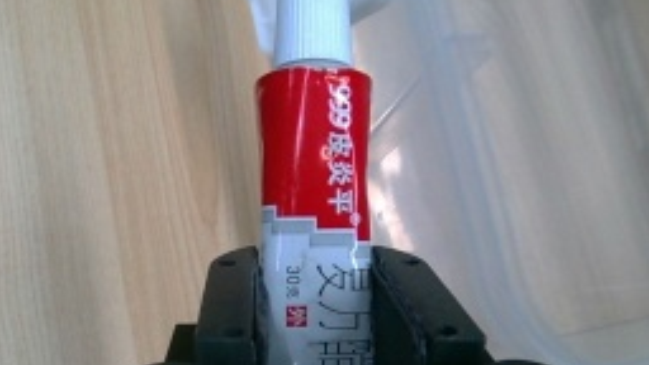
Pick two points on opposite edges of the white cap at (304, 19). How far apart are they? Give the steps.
True span ≈ 1.4 cm
Edge pixels: (278, 20), (349, 18)
Span in the image = √((349 − 278)² + (20 − 18)²) = 71 px
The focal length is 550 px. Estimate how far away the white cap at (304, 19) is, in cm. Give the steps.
Depth = focal length × true span / span in the image = 550 × 1.4 / 71 = 10.8 cm
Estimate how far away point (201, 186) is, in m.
0.233
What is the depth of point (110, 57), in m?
0.237
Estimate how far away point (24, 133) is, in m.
0.224
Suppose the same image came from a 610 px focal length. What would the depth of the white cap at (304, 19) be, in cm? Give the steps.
Depth = focal length × true span / span in the image = 610 × 1.4 / 71 = 12.0 cm
